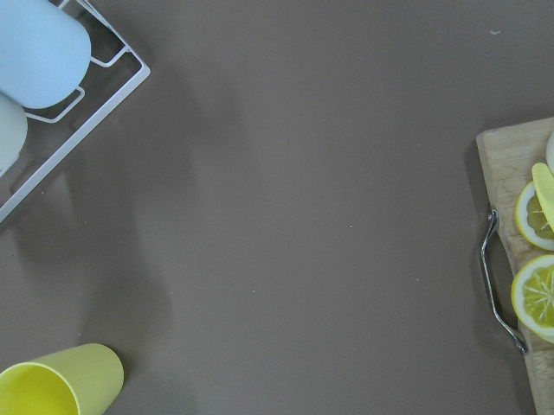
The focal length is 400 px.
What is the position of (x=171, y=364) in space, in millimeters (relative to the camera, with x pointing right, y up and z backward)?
(-93, -136, -355)

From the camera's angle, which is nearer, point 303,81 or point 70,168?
point 303,81

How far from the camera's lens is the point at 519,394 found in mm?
317

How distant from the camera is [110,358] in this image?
349 mm

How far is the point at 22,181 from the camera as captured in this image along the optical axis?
37.9cm

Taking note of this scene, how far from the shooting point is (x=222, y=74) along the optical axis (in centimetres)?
35.7

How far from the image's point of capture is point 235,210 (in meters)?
0.352

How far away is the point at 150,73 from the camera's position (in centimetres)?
36.6

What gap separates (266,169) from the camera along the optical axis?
0.350 metres

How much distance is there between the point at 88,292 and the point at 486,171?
0.356 meters

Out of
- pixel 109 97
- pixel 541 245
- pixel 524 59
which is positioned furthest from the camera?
pixel 109 97

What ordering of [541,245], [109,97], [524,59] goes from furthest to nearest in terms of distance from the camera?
[109,97], [524,59], [541,245]

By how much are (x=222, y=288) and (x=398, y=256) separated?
5.98 inches

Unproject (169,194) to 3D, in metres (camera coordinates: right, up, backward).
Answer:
(-0.097, 0.014, -0.360)

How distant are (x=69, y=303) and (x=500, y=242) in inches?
14.83

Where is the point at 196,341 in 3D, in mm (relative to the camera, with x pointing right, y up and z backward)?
(-71, -115, -352)

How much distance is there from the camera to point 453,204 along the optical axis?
329 millimetres

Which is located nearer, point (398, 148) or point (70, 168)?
point (398, 148)

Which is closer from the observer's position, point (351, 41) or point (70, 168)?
point (351, 41)

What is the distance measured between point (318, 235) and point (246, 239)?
62mm

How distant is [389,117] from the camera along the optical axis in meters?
0.338

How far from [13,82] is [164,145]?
127 millimetres

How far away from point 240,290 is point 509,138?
248mm
